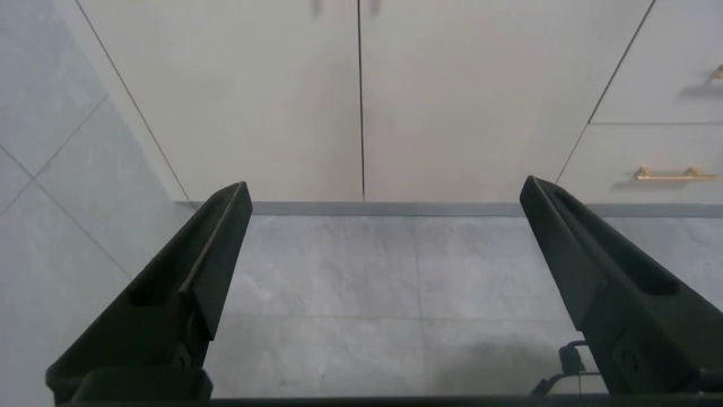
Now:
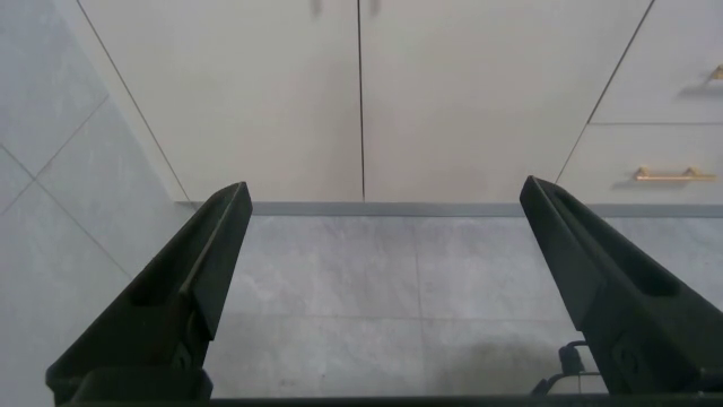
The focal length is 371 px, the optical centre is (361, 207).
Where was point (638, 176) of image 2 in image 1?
[639, 176]
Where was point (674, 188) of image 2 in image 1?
[675, 187]
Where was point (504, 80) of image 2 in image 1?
[504, 80]
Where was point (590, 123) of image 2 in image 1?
[590, 123]
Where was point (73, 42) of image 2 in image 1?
[73, 41]
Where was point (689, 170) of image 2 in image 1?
[690, 169]
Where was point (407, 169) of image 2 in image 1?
[407, 168]
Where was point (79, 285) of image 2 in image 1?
[79, 285]
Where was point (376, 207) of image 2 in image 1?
[376, 207]
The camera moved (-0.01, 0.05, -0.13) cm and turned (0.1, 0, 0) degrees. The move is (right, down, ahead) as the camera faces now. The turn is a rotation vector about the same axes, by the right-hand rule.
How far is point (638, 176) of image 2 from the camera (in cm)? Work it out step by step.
Same point in image 1: (639, 176)
Lens distortion: small
Without the rotation = (639, 176) rotated by (-0.1, 0, 0) degrees = (639, 177)
Disparity in x = 639 - 638 = 1 px, too small to triangulate
Estimated depth ~ 79.4 cm
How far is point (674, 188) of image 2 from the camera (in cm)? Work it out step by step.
Same point in image 1: (675, 187)
Lens distortion: small
Without the rotation = (675, 187) rotated by (-0.1, 0, 0) degrees = (675, 188)
Disparity in x = 675 - 674 = 1 px, too small to triangulate
Estimated depth ~ 84.4 cm
